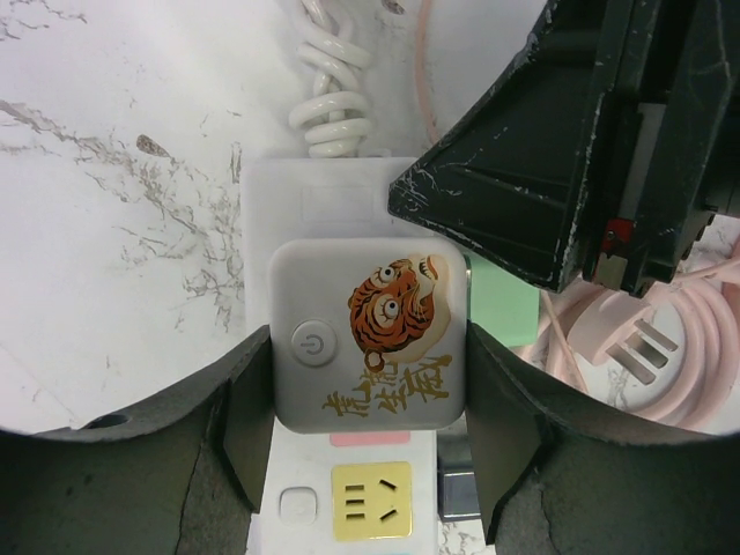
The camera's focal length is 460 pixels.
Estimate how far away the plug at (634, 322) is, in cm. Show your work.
Physical size ≈ 3.1 cm
Edge pixels: (609, 359), (649, 302)
Size in the image = sqrt((649 - 609)^2 + (359 - 302)^2) = 70 px
Distance = focal length * physical size / size in the image = 460 * 3.1 / 70 = 20.4 cm
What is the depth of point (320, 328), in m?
0.124
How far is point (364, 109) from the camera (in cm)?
20.7
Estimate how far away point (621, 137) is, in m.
0.110
